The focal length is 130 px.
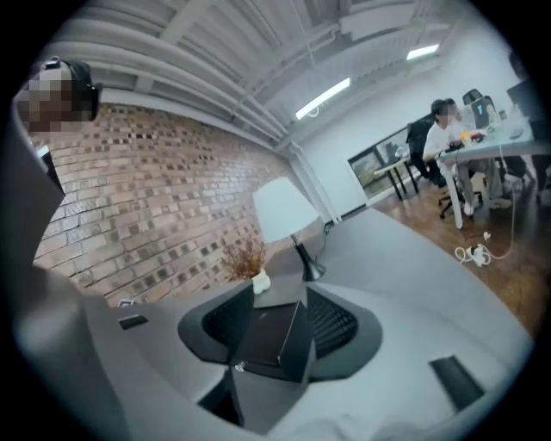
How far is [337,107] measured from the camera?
86.16 inches

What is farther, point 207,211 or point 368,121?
point 368,121

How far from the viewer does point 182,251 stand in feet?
1.924

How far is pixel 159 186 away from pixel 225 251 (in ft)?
1.893

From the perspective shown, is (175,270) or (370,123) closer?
(175,270)

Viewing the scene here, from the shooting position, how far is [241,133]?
75.07 inches

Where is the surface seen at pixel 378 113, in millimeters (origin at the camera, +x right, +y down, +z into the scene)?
(2486, -2549, 2140)

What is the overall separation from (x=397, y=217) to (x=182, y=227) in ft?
8.948

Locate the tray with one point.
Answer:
[263,332]

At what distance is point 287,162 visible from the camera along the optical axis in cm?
345.9

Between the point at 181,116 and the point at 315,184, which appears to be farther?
the point at 315,184

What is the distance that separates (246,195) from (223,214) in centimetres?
40.4

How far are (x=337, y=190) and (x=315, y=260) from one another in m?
3.181

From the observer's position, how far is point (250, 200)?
1.299 metres

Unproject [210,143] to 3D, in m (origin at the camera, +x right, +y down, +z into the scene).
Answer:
(-0.694, -0.780, 1.167)

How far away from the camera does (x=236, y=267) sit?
0.526 m

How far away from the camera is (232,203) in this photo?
1073 millimetres

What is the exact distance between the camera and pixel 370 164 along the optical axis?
2782 mm
